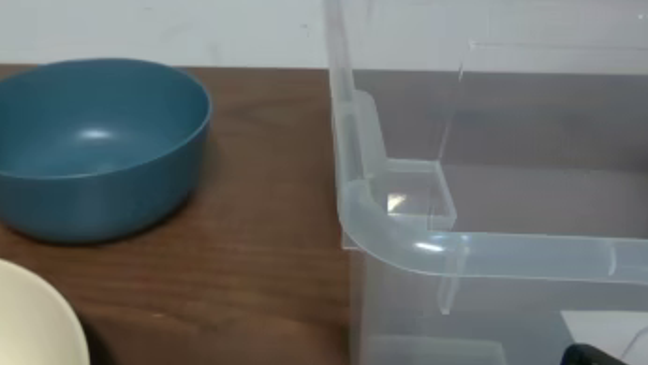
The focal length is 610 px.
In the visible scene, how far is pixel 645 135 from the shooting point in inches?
17.92

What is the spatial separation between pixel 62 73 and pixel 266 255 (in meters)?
0.218

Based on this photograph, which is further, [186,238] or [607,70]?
[607,70]

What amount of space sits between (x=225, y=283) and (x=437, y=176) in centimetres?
17.7

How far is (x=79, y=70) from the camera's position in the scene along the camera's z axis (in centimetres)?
44.6

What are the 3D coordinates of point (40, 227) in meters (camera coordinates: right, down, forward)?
(-0.168, 0.027, 0.344)

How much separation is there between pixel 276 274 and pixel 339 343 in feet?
0.203

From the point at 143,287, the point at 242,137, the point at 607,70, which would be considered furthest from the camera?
the point at 242,137

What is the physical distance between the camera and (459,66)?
416mm

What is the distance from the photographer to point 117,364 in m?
0.296

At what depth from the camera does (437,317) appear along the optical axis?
201 mm

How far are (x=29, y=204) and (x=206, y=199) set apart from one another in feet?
0.402

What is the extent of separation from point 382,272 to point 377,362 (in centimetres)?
5.0

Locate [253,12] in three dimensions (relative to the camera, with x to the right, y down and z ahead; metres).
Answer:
(-0.069, -0.164, 0.577)

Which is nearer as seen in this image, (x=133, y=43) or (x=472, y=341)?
(x=472, y=341)

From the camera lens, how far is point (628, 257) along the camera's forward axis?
18.2cm

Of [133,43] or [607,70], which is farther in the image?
[133,43]

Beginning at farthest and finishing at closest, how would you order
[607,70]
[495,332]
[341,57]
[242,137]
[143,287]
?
[242,137], [607,70], [143,287], [341,57], [495,332]

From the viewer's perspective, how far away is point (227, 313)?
0.330 meters

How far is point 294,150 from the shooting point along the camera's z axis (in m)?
0.479

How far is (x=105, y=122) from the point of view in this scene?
0.458 m

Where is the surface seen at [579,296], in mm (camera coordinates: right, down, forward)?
(74, 34, 190)

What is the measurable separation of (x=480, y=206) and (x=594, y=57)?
12.3 cm
